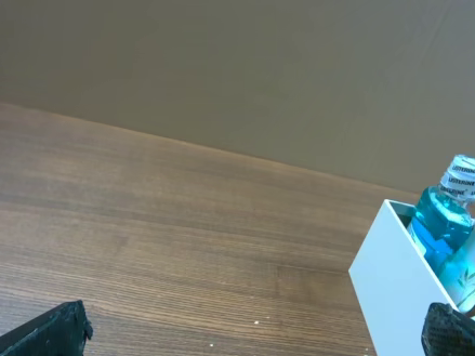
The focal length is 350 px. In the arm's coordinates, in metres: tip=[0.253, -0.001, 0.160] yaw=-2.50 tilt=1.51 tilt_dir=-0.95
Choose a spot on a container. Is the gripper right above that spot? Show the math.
Container: pixel (401, 292)
Going straight down, the gripper lands: below the image
Offset right in the image ≈ 0.160 m
Offset up in the image ≈ 0.155 m
Image right, in the arm's axes = (cos(yaw), sin(yaw)) = (cos(-2.50), sin(-2.50)) = (-0.801, -0.598)
Image up, in the arm's axes = (-sin(yaw), cos(yaw)) = (0.598, -0.801)
Move = offset right * image right + offset up * image up = 0.160 * (-0.801, -0.598) + 0.155 * (0.598, -0.801) = (-0.035, -0.220) m
Target = tip + move = (0.253, -0.001) + (-0.035, -0.220) = (0.218, -0.221) m
Length of the move = sqrt((-0.035)^2 + (-0.220)^2) = 0.223 m
Lined up (within 0.02 m)? 0.223 >= 0.02, so no
